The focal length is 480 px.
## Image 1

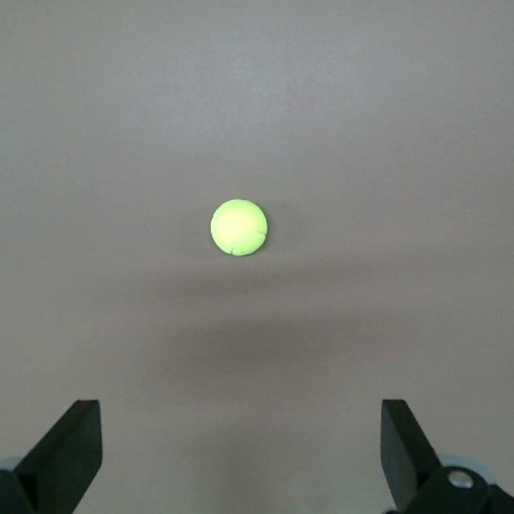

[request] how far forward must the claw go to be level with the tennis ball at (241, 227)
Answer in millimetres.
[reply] 385 mm
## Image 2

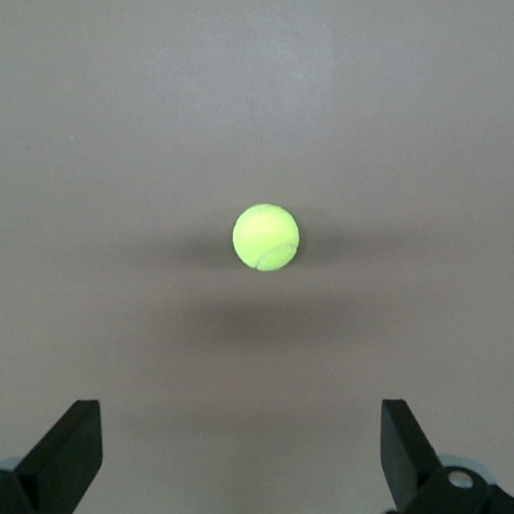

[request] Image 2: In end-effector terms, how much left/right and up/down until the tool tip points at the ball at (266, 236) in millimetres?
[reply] right by 4 mm / up by 28 mm
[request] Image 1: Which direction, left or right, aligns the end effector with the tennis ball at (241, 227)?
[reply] left
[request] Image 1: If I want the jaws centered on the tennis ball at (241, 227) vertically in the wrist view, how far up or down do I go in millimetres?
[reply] up by 28 mm
